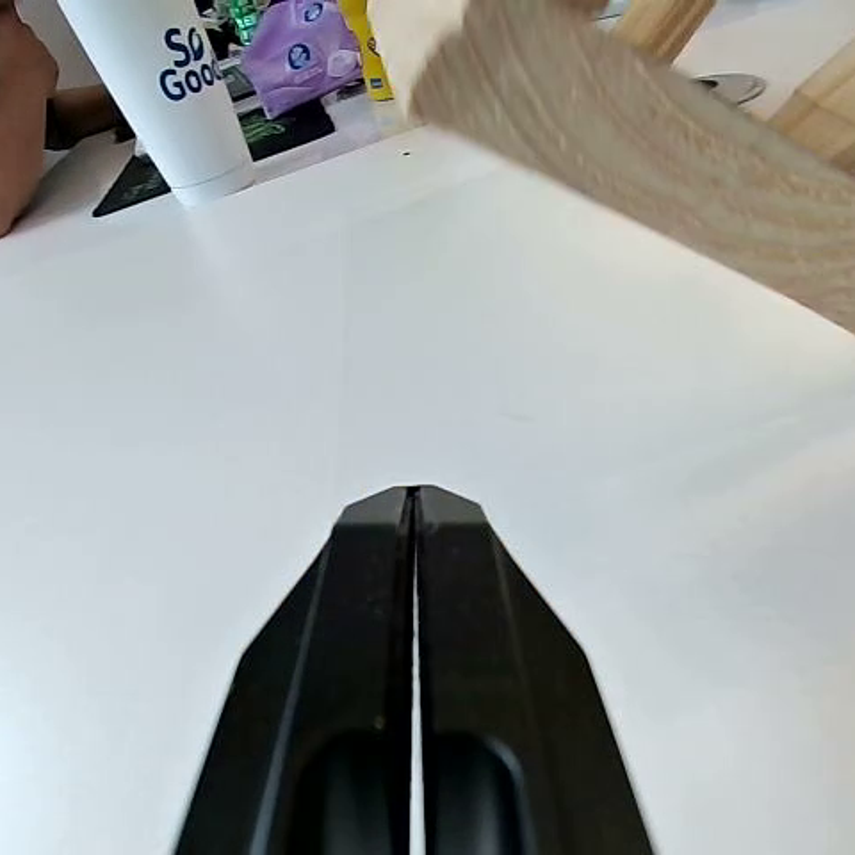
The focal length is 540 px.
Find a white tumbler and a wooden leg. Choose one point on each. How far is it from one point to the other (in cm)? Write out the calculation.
White tumbler: at (148, 45), depth ≈ 35.9 cm
Wooden leg: at (521, 75), depth ≈ 9.9 cm
Offset across the image ≈ 28.4 cm
Depth offset = 35.9 - 9.9 = 26.0 cm
Distance = √(offset across the image² + depth offset²) = √(28.4² + 26.0²) = 38.5 cm
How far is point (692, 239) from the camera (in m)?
0.126
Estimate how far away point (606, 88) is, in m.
0.102
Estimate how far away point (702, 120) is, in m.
0.107
